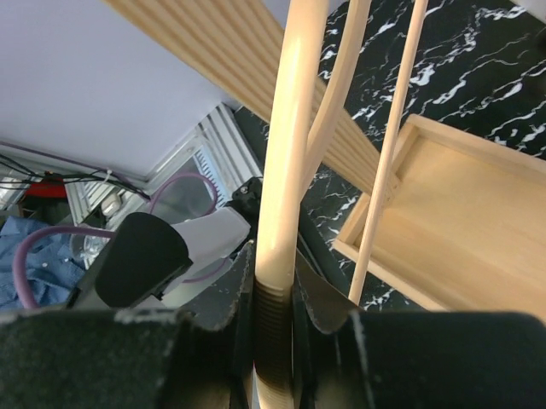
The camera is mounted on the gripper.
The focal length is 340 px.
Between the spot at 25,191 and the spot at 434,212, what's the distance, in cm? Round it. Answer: Approximately 132 cm.
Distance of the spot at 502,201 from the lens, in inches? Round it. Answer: I'd say 18 in.
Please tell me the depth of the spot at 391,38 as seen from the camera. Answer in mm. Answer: Its depth is about 587 mm.
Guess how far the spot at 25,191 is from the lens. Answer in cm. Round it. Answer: That's 117 cm.
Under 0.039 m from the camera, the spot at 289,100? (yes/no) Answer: no
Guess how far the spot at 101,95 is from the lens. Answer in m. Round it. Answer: Roughly 0.61 m.
